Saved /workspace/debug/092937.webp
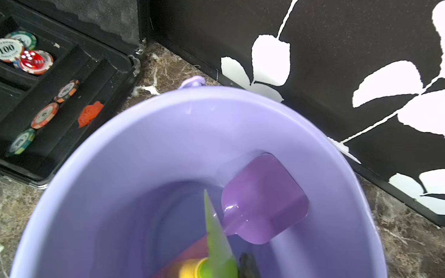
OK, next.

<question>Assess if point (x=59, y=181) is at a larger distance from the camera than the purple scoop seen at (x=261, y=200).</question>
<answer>No.</answer>
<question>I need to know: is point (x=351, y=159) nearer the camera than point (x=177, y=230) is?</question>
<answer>No.</answer>
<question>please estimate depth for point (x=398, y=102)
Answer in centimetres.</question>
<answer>27.5</answer>
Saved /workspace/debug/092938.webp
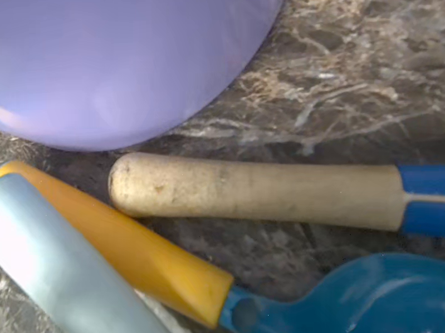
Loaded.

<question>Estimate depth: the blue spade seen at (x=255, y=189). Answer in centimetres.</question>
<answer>12.6</answer>
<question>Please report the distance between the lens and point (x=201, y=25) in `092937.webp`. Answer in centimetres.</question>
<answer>35.9</answer>
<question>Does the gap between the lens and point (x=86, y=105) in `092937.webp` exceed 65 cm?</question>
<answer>No.</answer>
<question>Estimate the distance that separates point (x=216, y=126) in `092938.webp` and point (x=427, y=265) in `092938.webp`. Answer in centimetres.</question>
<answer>7.5</answer>
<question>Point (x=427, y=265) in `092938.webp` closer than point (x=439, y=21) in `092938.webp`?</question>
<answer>Yes.</answer>
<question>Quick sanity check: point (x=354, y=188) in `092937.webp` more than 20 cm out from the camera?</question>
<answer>No.</answer>
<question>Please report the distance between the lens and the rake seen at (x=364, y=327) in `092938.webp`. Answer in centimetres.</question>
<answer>12.5</answer>
